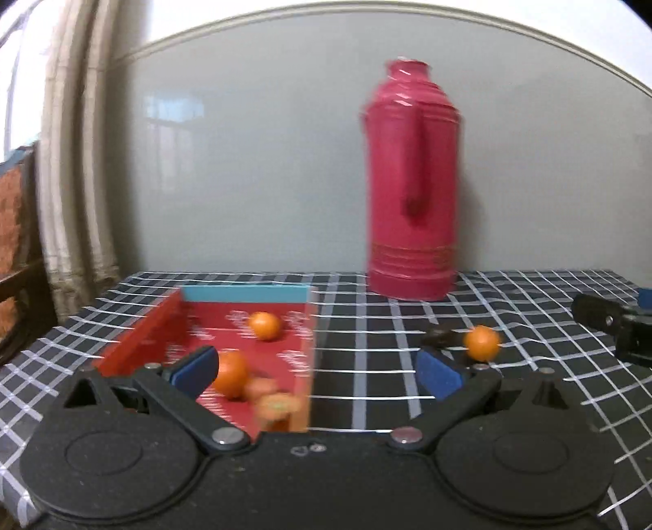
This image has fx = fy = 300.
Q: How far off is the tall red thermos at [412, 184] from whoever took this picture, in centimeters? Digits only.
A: 34.7
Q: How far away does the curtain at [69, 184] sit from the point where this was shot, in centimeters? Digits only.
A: 45.7
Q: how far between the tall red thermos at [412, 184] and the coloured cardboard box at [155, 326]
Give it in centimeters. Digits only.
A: 33.4
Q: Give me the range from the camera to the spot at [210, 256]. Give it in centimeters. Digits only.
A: 60.9
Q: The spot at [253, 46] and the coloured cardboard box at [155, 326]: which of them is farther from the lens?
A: spot at [253, 46]
